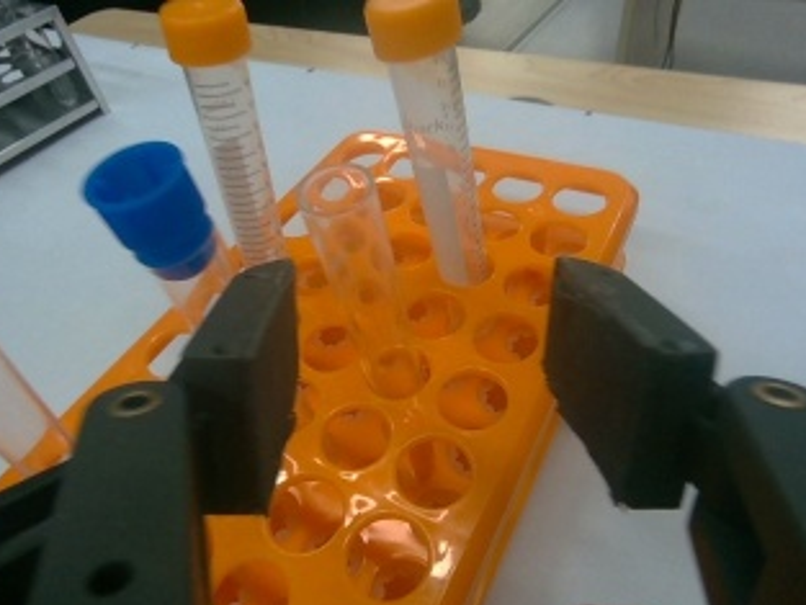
Q1. If someone wrongly assumed the blue cap located at (142,194) and the graduated tube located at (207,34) were equally far from the camera, would they underestimate or overestimate how big the blue cap located at (142,194) is compared with the graduated tube?
A1. overestimate

Q2. Suppose the graduated tube and the blue cap located at (142,194) were aligned directly in front of the lens, one behind the other. Which would be hidden, the graduated tube or the blue cap located at (142,194)?
A2. the graduated tube

Q3. Which border of the image, right or left, is nearer to the graduated tube?
A3. left

Q4. If you crop this photo from the top edge downward, is the blue cap located at (142,194) the last of the two to be cut away, compared with the graduated tube?
A4. yes

